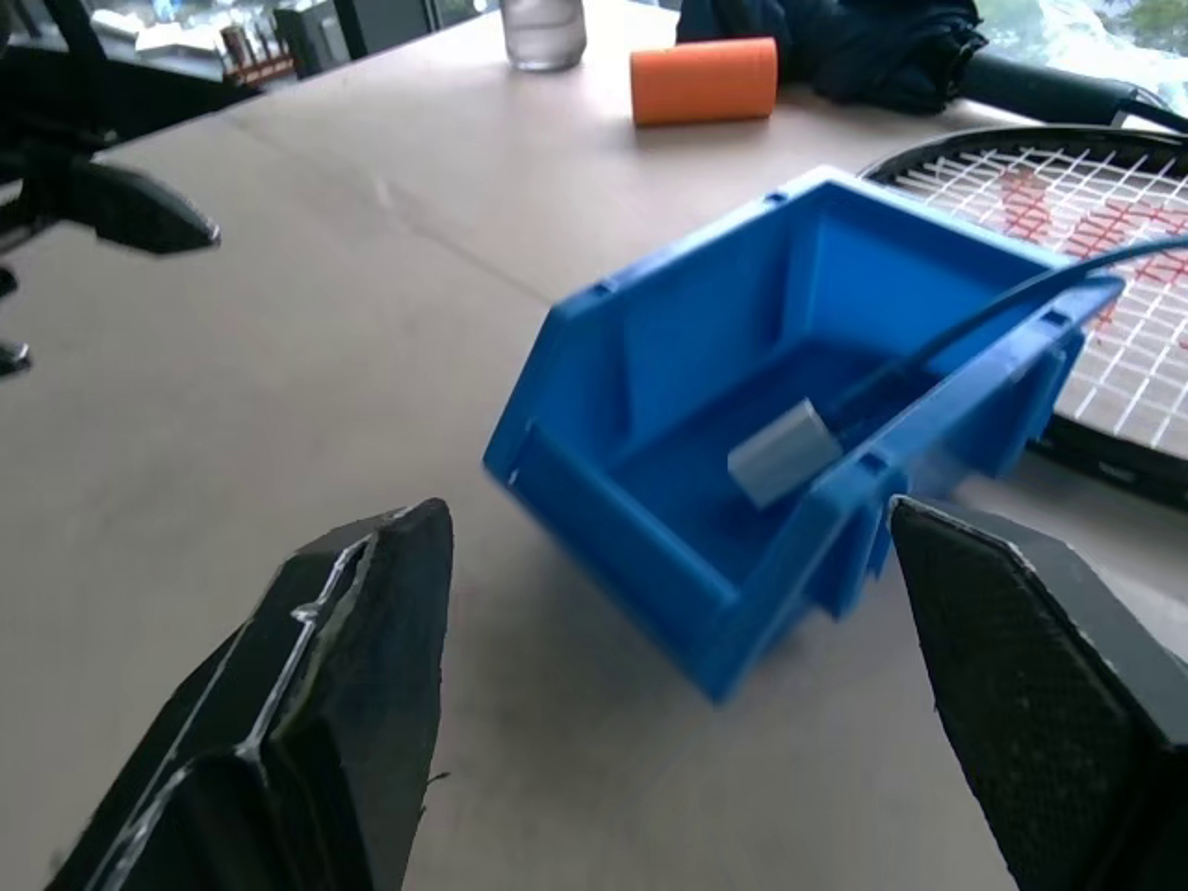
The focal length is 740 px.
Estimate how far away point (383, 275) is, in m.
0.420
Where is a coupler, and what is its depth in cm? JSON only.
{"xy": [791, 453], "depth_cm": 25.1}
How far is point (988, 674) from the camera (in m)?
0.075
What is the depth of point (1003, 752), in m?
0.073
